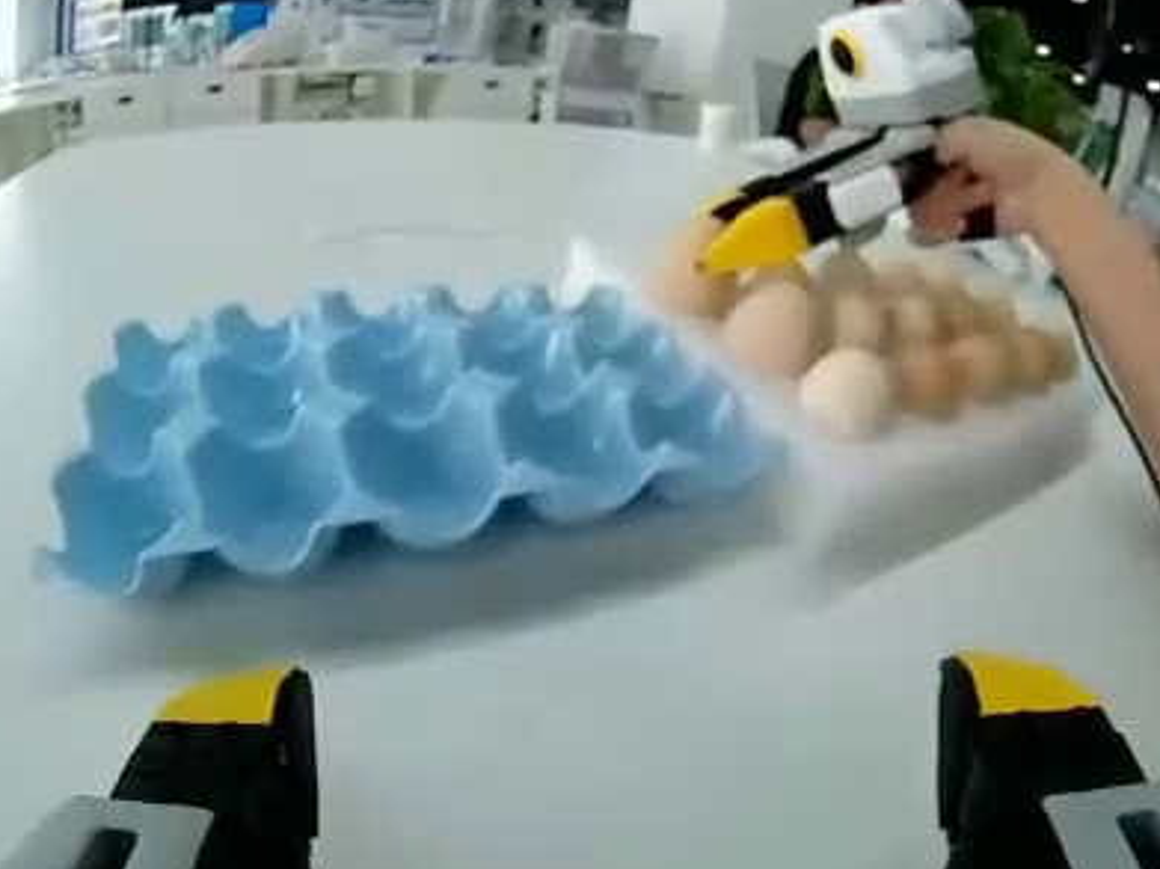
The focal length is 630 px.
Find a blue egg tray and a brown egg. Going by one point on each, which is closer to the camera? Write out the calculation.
Blue egg tray: pixel (247, 437), depth ≈ 16.8 cm
Brown egg: pixel (775, 318), depth ≈ 25.9 cm
Compare the depths: 16.8 < 25.9
Answer: blue egg tray
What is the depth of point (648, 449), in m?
0.21
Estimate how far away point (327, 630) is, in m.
0.15
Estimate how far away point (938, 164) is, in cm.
27.4
